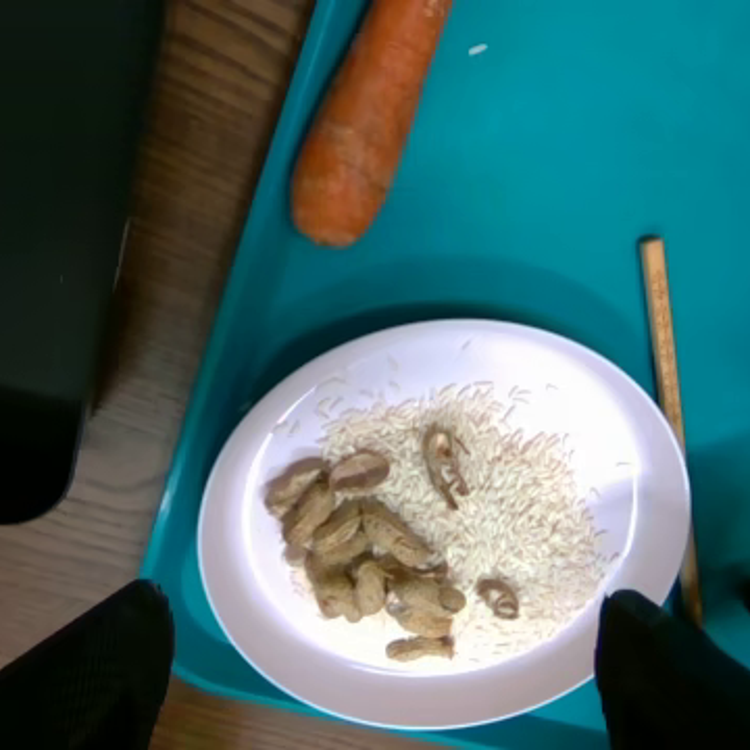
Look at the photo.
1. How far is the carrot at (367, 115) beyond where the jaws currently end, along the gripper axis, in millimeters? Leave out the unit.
131
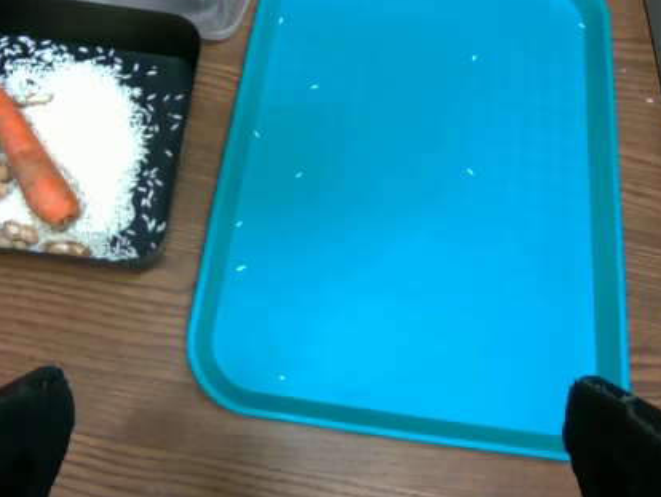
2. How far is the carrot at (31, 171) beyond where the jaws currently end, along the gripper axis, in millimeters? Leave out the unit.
241
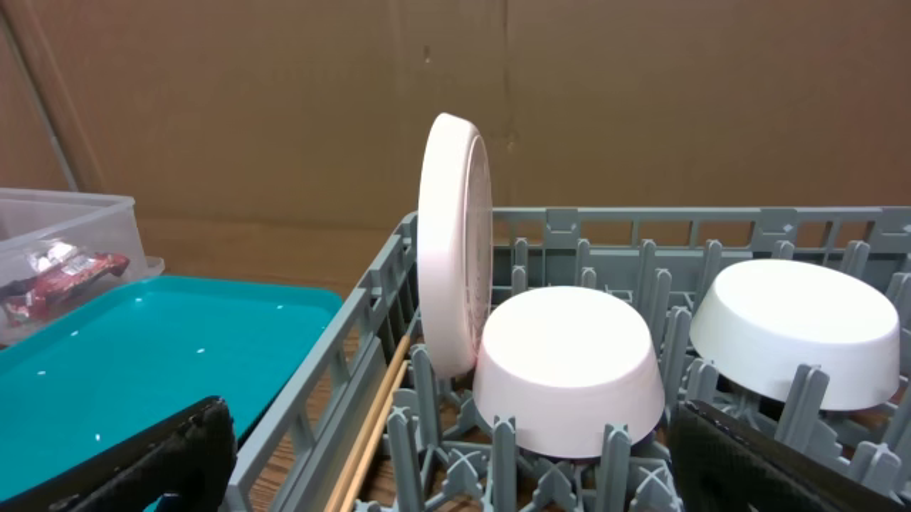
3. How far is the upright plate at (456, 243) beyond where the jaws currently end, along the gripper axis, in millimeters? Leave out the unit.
159
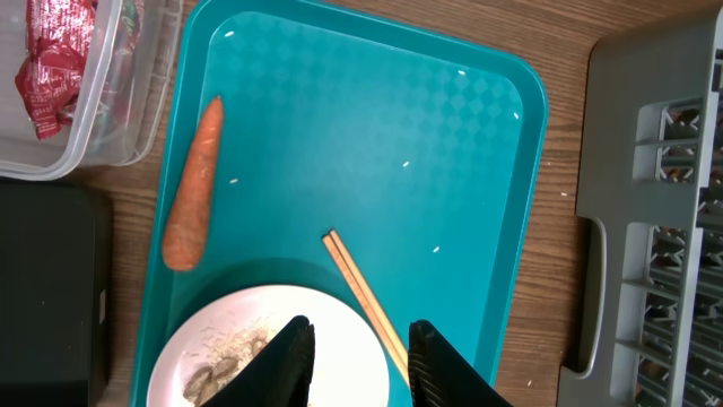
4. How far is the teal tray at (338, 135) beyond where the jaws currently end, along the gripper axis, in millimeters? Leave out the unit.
220
